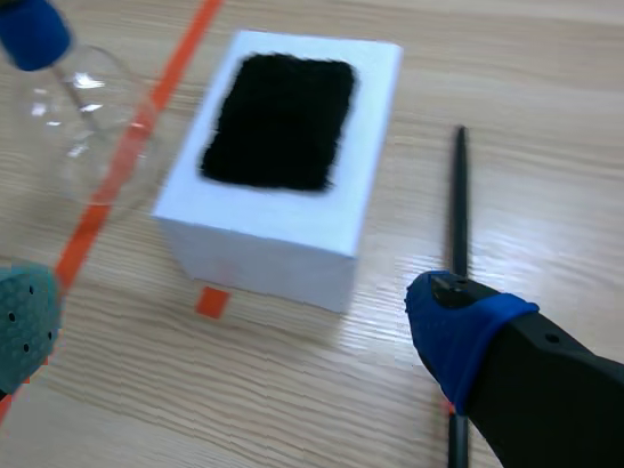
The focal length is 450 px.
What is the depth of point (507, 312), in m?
0.081
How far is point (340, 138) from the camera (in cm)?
24.4
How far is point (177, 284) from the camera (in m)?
0.309
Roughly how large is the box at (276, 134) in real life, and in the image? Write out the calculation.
Real span ≈ 16.5 cm
Endpoints: (244, 289), (298, 36)
Span in pixels = √((298 - 244)² + (289 - 36)²) = 259 px
